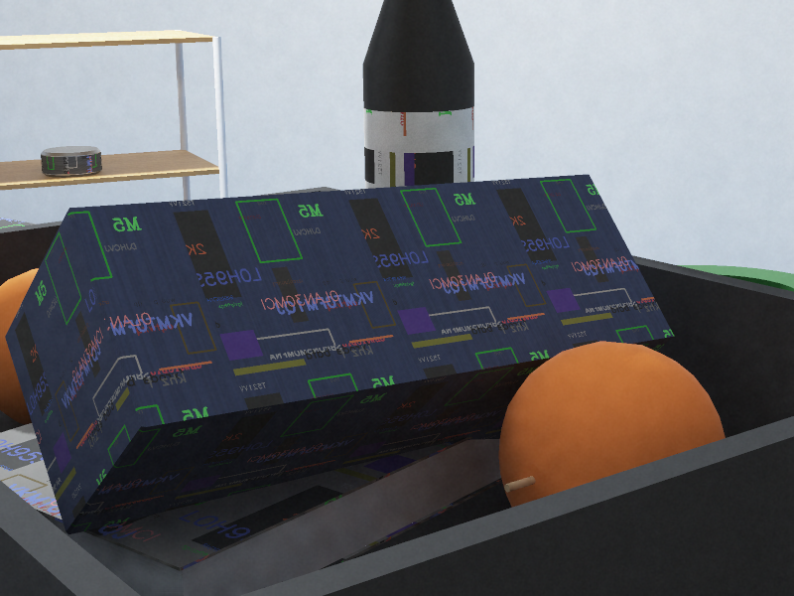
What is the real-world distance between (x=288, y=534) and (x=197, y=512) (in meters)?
0.029

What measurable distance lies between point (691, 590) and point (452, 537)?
0.249ft

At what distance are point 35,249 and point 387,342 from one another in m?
0.273

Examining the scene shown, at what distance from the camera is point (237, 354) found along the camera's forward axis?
0.376 metres

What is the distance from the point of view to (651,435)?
39.0cm

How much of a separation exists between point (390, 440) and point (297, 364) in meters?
0.072

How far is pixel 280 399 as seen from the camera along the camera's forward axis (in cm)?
37.4

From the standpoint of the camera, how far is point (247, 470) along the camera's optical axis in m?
0.414

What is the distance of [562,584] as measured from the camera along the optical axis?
0.295 m

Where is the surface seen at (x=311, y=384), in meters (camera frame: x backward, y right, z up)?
(-0.382, -0.024, -0.025)

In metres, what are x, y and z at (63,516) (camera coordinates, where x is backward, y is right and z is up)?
(-0.401, -0.100, -0.065)

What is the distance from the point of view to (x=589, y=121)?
3.654 metres

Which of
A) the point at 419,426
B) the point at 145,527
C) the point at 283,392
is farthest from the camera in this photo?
the point at 419,426

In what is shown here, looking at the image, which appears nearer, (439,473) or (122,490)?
(122,490)

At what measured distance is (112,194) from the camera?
4308 millimetres

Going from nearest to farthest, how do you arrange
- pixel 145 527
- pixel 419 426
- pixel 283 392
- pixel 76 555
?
pixel 76 555 → pixel 283 392 → pixel 145 527 → pixel 419 426

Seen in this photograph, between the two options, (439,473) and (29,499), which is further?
(439,473)

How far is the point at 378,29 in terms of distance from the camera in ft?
2.320

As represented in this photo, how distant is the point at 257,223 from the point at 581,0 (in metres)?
3.316

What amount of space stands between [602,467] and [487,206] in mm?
109

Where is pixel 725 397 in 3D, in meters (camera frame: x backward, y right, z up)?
(-0.501, 0.122, -0.037)

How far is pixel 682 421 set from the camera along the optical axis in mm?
396

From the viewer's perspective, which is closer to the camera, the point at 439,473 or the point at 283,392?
the point at 283,392
